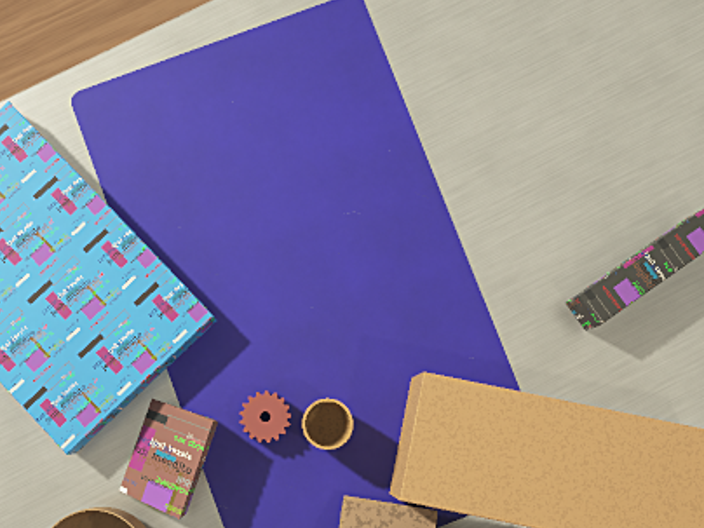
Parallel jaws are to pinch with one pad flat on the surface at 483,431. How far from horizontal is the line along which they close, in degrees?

90°

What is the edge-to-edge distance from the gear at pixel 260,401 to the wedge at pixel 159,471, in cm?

2 centimeters

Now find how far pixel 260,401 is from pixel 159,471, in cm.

9 centimeters

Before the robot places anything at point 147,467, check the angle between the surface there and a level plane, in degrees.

41°

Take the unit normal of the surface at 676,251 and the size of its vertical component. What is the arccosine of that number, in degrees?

0°

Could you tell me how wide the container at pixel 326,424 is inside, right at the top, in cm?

3 centimeters

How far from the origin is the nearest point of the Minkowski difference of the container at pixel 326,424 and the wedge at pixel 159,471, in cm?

7 centimeters

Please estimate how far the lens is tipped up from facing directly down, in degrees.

10°

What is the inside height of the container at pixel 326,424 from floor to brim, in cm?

4 centimeters

